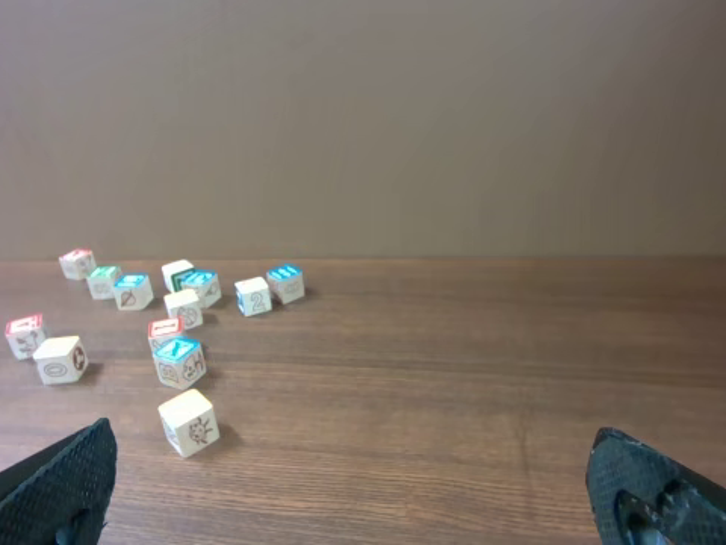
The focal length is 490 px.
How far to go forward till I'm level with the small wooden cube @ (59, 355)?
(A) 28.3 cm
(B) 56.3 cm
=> (A)
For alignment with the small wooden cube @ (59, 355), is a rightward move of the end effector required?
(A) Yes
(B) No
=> (B)
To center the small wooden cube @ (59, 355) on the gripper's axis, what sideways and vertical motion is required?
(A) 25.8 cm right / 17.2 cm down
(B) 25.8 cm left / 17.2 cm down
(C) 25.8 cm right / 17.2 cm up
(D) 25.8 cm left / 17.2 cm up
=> (B)
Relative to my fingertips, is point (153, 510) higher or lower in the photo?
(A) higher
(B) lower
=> (B)
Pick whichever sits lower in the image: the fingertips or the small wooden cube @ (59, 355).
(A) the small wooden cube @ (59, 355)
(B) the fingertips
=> (B)
